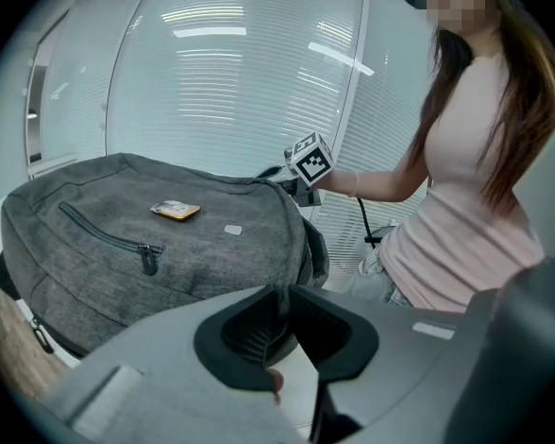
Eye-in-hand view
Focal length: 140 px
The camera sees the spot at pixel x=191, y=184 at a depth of 10.0 inches.
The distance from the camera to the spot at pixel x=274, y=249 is 5.8 inches.
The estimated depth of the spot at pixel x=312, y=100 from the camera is 17.5 inches.
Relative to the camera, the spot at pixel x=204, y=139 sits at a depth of 19.1 inches.
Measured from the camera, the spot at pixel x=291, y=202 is 7.8 inches away.
